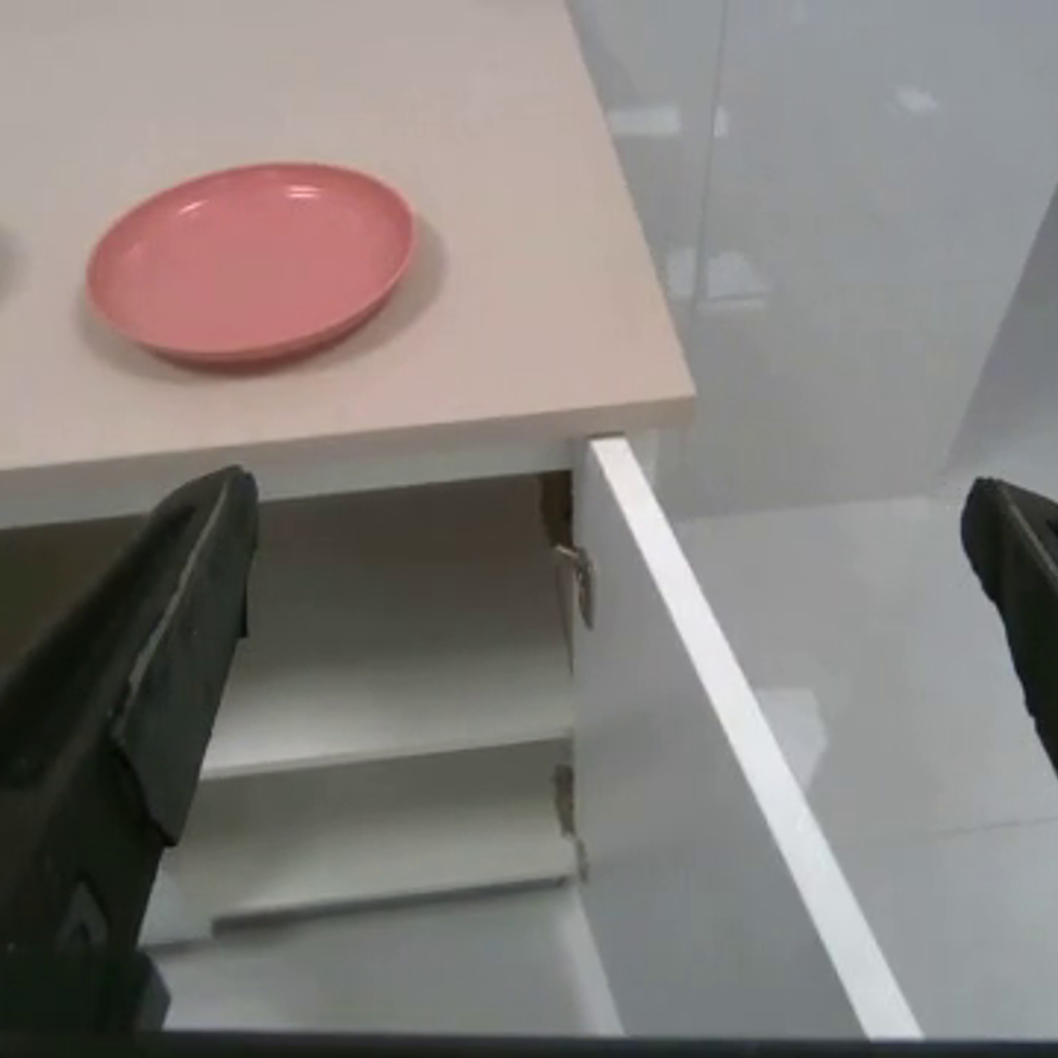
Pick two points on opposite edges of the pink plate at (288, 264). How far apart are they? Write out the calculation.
Real size: about 16.8 cm
Edge pixels: (89, 264), (407, 264)
Size in the image = 407 - 89 = 318 px
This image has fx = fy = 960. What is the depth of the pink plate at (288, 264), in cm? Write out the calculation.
Distance = focal length * real size / size in the image = 960 * 16.8 / 318 = 50.7 cm
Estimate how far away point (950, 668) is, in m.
1.272
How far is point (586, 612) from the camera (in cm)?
60.1
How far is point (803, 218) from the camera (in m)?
1.120
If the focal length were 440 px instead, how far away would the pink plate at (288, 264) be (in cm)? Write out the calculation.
Distance = focal length * real size / size in the image = 440 * 16.8 / 318 = 23.2 cm
